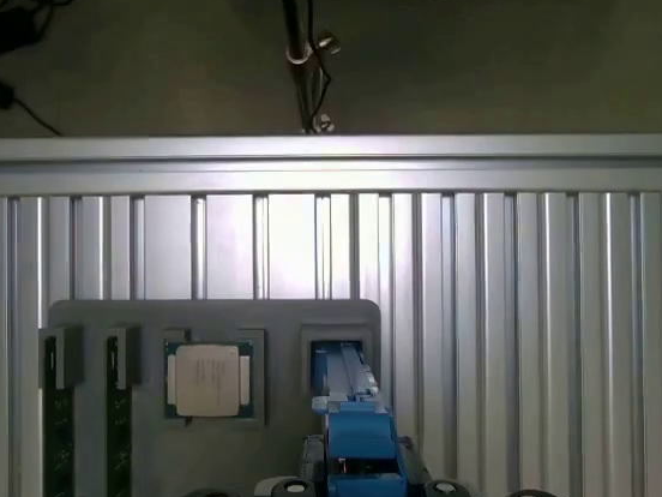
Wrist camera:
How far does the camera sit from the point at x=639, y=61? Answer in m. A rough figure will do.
1.15 metres
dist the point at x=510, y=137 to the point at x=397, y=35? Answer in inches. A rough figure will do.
37 inches
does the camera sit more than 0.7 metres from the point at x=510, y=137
no
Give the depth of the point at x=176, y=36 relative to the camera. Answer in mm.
1146 millimetres
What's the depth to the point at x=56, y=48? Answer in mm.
1138 millimetres
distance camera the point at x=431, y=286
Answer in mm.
300 millimetres
